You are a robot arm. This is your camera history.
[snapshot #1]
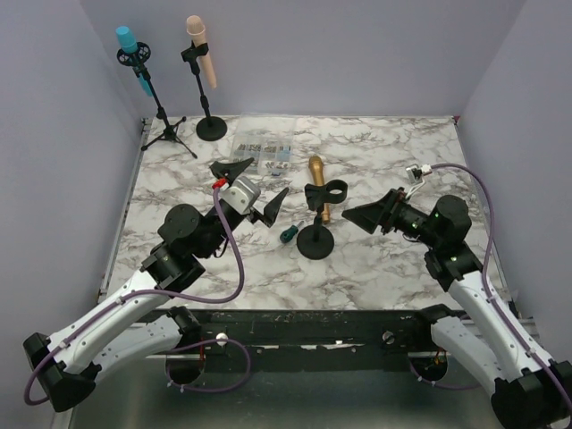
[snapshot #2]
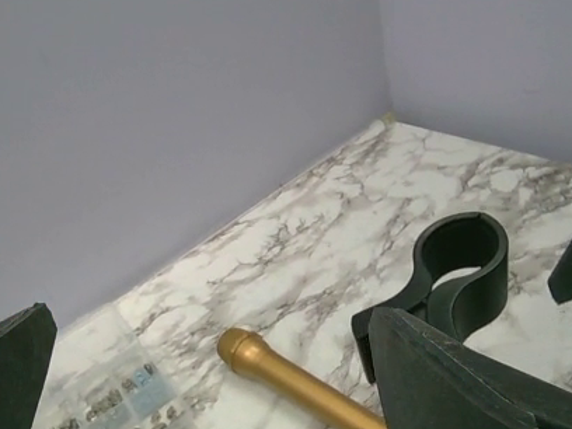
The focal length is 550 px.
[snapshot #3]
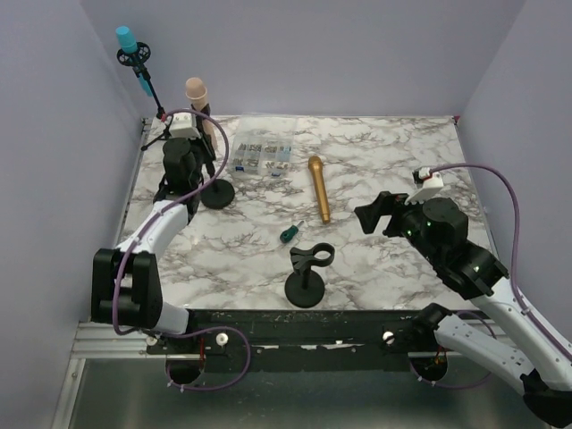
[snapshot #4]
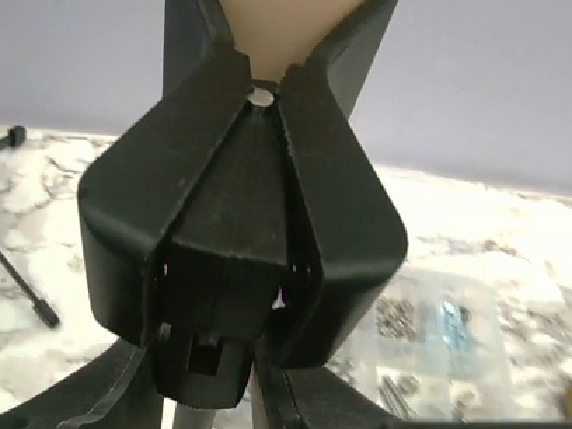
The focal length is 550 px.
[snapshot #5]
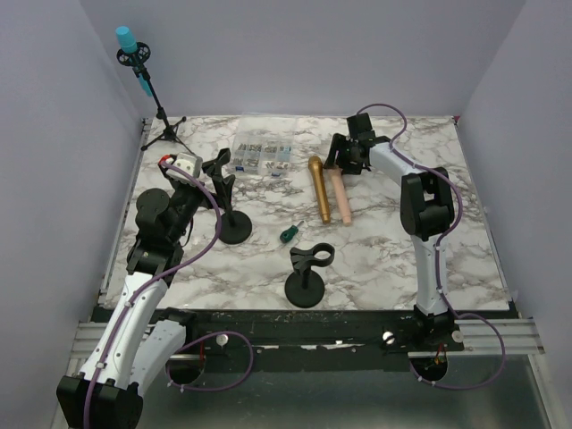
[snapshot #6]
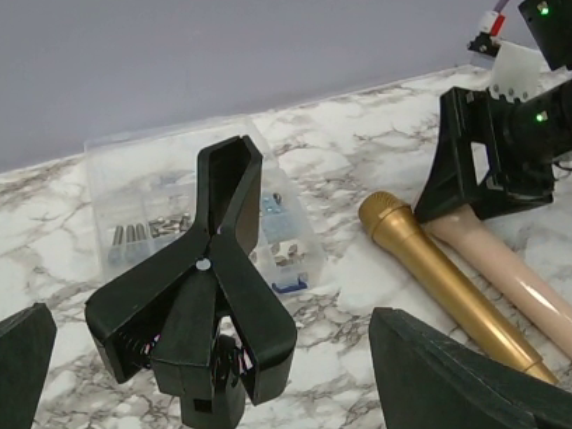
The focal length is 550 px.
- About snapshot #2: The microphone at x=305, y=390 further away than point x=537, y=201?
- No
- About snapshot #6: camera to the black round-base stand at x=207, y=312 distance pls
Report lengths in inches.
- Approx. 5.1 in
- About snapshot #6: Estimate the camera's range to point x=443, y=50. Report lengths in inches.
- Approx. 31.5 in
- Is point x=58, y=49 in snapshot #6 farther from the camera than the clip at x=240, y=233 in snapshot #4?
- Yes
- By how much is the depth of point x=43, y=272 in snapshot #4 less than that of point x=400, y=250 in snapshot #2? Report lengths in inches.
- 12.4 in
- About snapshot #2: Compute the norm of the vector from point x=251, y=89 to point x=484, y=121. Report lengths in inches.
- Approx. 14.8 in
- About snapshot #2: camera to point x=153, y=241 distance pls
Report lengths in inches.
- Approx. 30.4 in
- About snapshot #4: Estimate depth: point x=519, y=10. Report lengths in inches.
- Approx. 17.4 in
